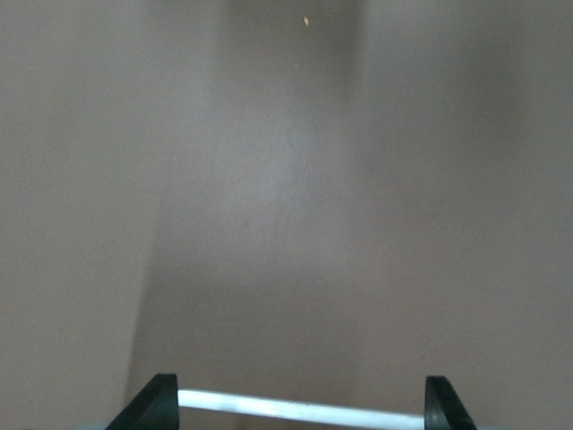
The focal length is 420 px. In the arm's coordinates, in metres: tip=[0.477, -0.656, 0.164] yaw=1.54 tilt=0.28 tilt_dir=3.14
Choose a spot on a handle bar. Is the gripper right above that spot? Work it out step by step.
Handle bar: pixel (303, 410)
Going straight down, the gripper lands at: (317, 360)
Offset right in the image ≈ -0.012 m
Offset up in the image ≈ -0.036 m
Image right, in the arm's axes = (cos(yaw), sin(yaw)) = (cos(1.54), sin(1.54)) = (0.031, 1.000)
Image up, in the arm's axes = (-sin(yaw), cos(yaw)) = (-1.000, 0.031)
Move = offset right × image right + offset up × image up = -0.012 × (0.031, 1.000) + (-0.036) × (-1.000, 0.031) = (0.036, -0.013) m
Target = tip + move = (0.477, -0.656) + (0.036, -0.013) = (0.513, -0.669) m
Distance to move = √(0.036² + (-0.013)²) = 0.038 m
Lined up (within 0.02 m)? 0.038 ≥ 0.02, so no
